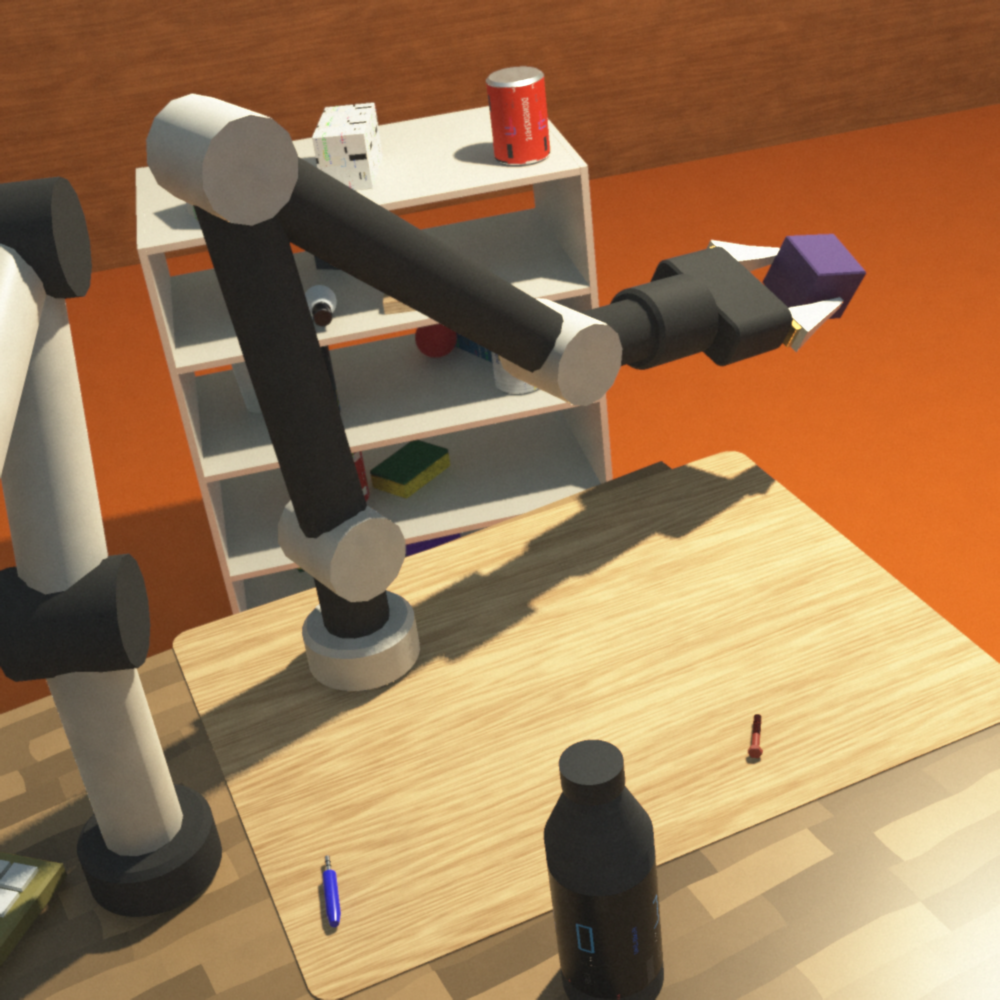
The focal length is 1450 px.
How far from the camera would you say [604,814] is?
2.169ft

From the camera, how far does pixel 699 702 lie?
0.909 metres

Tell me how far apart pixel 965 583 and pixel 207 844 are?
1.848 m

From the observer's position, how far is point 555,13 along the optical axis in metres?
3.898

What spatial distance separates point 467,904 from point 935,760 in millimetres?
286

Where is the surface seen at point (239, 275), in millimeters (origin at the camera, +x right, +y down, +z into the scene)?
(-143, -123, 795)

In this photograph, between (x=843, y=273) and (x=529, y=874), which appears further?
(x=843, y=273)

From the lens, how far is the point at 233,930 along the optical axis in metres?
0.795

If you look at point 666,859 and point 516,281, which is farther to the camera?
point 516,281

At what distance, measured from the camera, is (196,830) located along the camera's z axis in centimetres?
81.4

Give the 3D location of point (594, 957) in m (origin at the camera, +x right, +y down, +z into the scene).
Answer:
(0.046, 0.221, 0.697)

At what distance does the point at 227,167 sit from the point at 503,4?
10.887ft

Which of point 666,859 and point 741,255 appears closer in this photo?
point 666,859

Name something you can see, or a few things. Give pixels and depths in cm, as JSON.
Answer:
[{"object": "block", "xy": [814, 272], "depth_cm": 110.5}, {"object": "bottle", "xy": [603, 880], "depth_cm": 66.7}]

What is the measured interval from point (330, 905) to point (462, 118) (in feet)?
4.897

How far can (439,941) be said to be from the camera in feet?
2.532

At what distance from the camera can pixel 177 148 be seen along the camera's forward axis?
75.6cm

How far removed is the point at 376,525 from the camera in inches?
35.53
